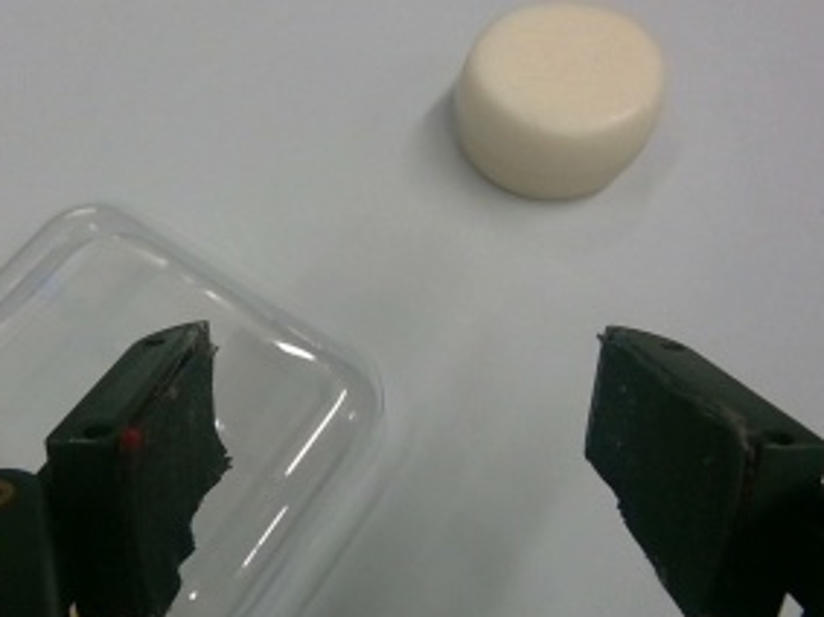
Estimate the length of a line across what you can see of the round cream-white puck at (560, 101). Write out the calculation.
True size ≈ 6.5 cm
Edges: (452, 101), (662, 101)
Size in the image = 662 − 452 = 210 px
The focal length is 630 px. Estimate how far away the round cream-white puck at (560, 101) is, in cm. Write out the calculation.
Distance from the camera = focal length × true size ÷ size in the image = 630 × 6.5 ÷ 210 = 19.5 cm
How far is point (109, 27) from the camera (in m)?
0.276
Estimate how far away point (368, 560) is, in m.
0.177
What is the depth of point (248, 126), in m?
0.246
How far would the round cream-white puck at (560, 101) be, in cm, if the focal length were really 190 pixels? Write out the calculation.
Distance from the camera = focal length × true size ÷ size in the image = 190 × 6.5 ÷ 210 = 5.9 cm
